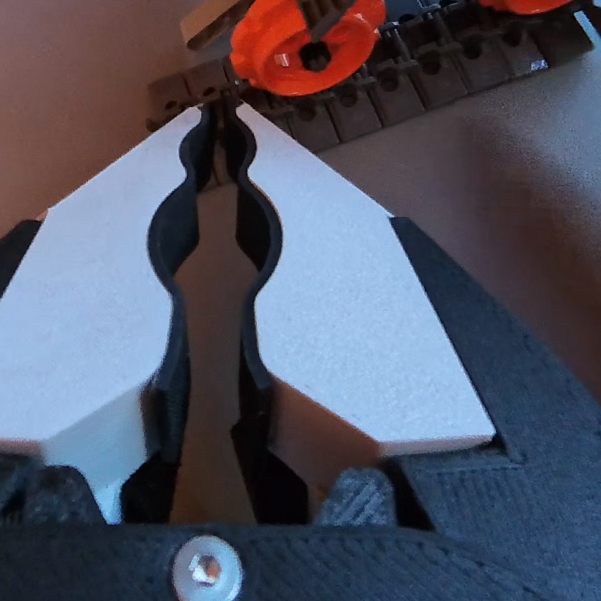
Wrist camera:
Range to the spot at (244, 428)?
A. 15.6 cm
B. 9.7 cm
A
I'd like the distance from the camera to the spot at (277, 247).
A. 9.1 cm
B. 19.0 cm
A
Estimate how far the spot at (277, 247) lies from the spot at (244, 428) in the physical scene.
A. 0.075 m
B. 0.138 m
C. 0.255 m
A
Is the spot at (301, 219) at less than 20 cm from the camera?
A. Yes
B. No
A
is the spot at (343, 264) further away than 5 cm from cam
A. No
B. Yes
B
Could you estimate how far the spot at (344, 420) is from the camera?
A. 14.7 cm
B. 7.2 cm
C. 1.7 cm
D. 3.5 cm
B
